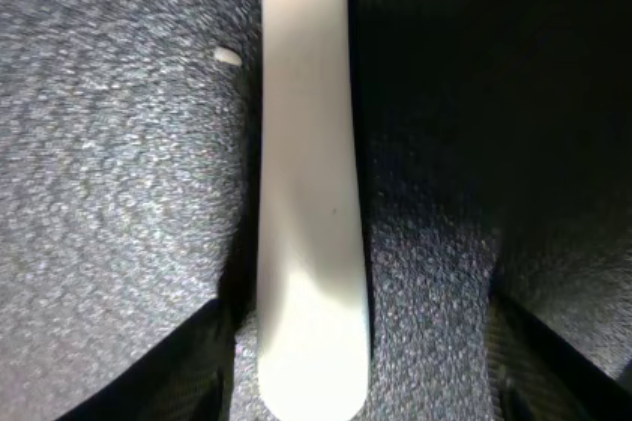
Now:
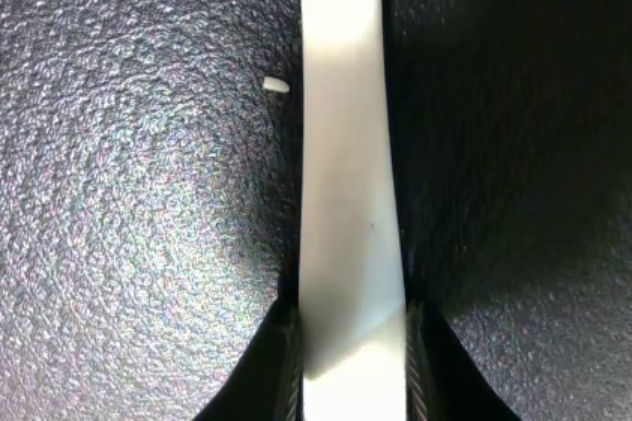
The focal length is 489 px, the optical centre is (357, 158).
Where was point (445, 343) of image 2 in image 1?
on the gripper
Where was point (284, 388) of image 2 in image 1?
on the gripper
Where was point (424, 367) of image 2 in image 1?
on the gripper
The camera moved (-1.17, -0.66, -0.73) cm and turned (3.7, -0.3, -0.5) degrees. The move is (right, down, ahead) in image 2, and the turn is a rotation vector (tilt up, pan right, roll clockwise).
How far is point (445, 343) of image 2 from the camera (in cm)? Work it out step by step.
Match in image 1: it moves with the camera, so can't triangulate
Depth ~ 7.6 cm
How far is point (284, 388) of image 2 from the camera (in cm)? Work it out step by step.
Match in image 1: it moves with the camera, so can't triangulate
Depth ~ 6.6 cm
